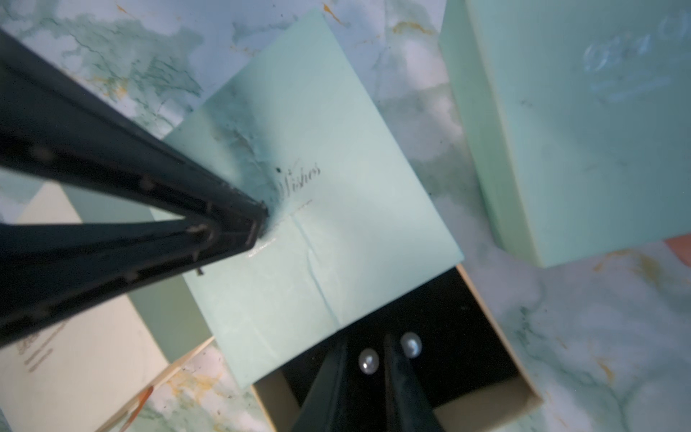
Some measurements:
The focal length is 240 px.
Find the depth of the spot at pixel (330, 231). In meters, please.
0.081 m from the camera.
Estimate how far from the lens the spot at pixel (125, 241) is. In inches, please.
Approximately 2.6 in.
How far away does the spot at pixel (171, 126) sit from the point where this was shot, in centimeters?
13.0 cm.
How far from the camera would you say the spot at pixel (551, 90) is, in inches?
Maybe 2.7 in.
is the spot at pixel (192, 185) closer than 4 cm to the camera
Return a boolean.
False
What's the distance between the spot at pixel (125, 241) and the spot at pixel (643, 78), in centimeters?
Looks like 14.8 cm.
